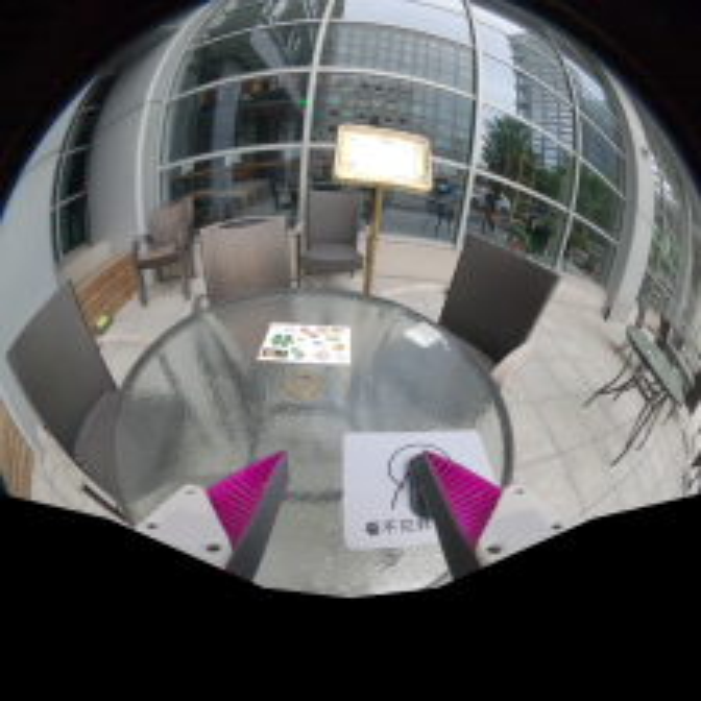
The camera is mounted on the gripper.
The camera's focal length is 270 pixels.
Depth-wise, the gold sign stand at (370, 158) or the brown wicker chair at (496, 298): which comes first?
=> the gold sign stand
